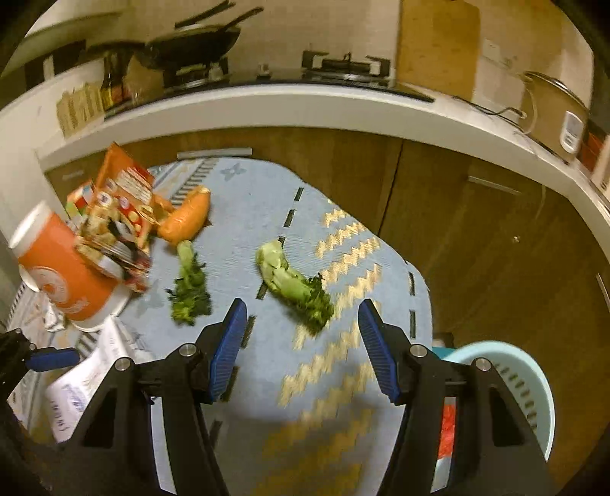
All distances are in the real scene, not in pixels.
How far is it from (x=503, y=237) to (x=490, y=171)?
202 mm

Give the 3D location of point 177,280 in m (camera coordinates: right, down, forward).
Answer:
(-0.105, 0.026, 0.172)

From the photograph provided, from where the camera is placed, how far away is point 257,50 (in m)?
0.61

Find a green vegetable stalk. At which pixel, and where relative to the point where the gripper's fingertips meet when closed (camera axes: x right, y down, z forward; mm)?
(292, 286), offset (-9, -10, 31)

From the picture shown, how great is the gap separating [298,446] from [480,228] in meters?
0.50

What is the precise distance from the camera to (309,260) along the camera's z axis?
202 millimetres

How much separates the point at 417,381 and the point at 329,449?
92 millimetres

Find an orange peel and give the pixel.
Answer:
(187,216)

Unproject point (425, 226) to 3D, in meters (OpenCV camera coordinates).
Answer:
(0.238, -0.044, 0.419)

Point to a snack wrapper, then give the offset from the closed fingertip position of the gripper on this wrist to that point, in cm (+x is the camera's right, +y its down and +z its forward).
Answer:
(118, 225), offset (-15.7, -5.6, 2.3)

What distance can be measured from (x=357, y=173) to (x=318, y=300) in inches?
10.67

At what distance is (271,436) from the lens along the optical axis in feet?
0.36

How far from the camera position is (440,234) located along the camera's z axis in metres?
0.43

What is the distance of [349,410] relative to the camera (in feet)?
0.40

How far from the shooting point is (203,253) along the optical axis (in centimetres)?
21.1

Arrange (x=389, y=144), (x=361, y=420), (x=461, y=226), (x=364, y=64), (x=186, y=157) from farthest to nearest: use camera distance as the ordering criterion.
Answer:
(x=364, y=64) > (x=461, y=226) > (x=186, y=157) > (x=389, y=144) > (x=361, y=420)

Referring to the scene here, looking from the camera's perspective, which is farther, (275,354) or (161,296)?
(161,296)

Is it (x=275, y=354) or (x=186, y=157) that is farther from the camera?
(x=186, y=157)

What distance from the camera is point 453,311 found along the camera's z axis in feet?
2.09

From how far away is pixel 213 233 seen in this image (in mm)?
228

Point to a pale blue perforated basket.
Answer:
(537, 393)

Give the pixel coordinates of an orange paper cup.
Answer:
(61, 275)
